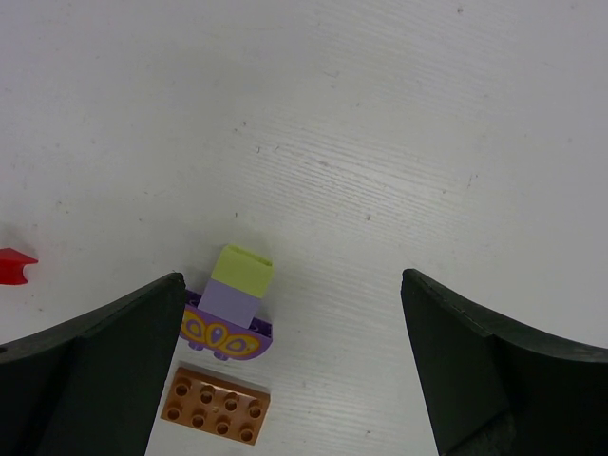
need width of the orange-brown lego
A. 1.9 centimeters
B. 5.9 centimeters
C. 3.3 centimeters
C. 3.3 centimeters
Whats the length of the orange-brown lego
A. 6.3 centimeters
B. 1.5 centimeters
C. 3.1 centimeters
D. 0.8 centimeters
A. 6.3 centimeters
